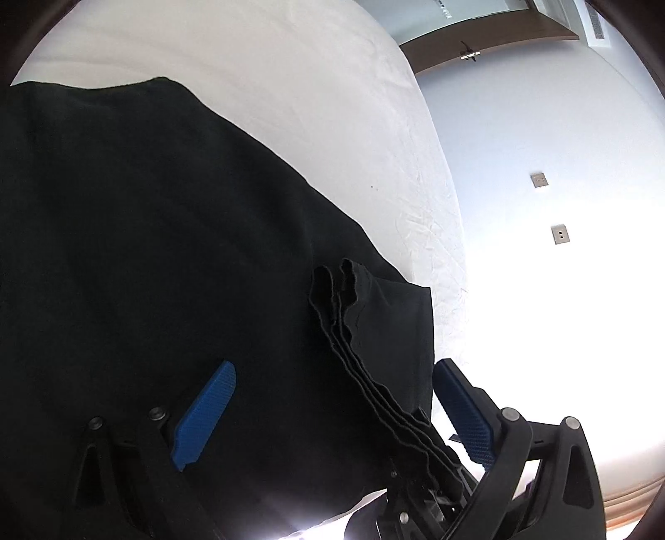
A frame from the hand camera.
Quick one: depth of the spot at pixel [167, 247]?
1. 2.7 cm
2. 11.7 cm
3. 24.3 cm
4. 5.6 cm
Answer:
2
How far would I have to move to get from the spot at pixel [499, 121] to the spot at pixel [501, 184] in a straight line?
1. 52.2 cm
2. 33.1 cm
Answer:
1
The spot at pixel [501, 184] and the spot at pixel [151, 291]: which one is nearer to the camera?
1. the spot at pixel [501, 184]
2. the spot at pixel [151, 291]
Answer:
2
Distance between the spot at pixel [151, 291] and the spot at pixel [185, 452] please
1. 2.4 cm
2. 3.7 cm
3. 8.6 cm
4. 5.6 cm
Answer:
3
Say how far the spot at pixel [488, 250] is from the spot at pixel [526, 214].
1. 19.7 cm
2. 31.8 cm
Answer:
2
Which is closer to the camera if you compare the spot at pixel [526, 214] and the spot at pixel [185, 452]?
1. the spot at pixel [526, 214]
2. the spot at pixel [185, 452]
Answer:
2
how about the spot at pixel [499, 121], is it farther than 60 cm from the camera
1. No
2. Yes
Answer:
2
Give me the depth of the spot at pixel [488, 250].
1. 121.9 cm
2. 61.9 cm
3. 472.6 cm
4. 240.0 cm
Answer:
1
